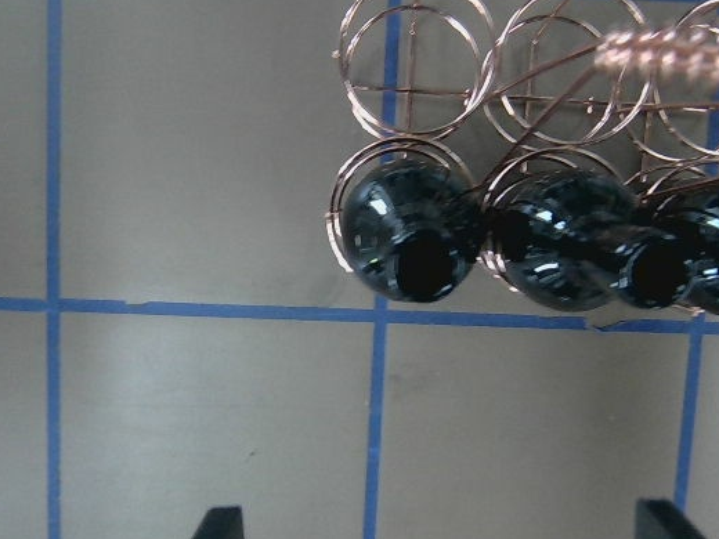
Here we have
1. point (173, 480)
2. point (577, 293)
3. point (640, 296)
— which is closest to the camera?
point (640, 296)

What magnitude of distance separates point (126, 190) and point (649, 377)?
16.20 inches

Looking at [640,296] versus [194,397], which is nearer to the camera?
[640,296]

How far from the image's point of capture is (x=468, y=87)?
1.505ft

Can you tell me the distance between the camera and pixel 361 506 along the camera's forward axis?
0.492 meters

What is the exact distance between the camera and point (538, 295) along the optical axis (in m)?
0.319

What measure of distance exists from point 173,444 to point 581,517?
1.042 ft

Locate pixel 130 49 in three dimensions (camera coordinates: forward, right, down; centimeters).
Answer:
(46.8, -16.3, -15.7)

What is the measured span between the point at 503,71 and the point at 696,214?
0.196 meters

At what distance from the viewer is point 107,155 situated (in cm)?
47.6

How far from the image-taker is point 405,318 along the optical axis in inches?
18.79

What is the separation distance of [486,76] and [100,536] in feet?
1.481

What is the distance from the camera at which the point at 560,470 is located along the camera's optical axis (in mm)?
483

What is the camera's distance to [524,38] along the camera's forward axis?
45.4 cm

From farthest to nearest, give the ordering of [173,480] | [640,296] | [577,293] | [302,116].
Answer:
[173,480] > [302,116] > [577,293] > [640,296]

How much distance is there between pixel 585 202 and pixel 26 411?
43.2 centimetres

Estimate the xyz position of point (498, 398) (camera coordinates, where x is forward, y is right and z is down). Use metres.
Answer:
(0.480, 0.105, 0.098)

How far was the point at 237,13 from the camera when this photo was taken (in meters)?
0.462

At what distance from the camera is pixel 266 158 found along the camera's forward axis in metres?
0.471

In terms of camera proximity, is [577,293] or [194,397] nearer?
[577,293]

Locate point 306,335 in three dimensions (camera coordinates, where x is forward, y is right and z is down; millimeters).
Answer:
(482, -40, 49)

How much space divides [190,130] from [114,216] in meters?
0.084

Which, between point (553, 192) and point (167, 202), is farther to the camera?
point (167, 202)
